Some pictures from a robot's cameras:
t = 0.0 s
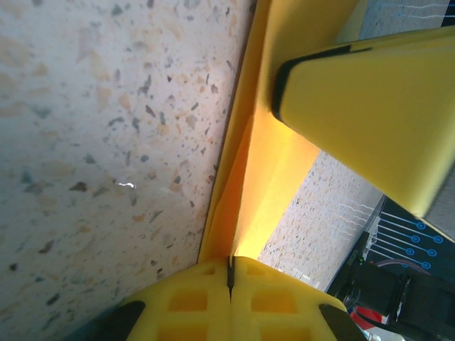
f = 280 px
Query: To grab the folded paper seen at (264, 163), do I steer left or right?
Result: Right
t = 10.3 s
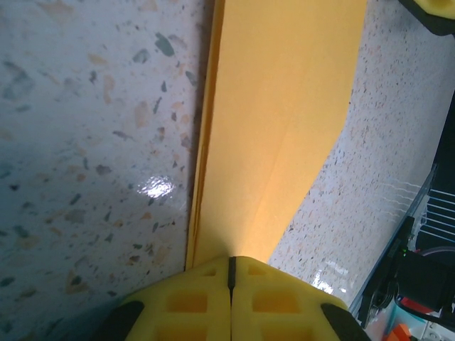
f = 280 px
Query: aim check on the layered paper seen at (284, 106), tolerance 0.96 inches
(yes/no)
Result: No
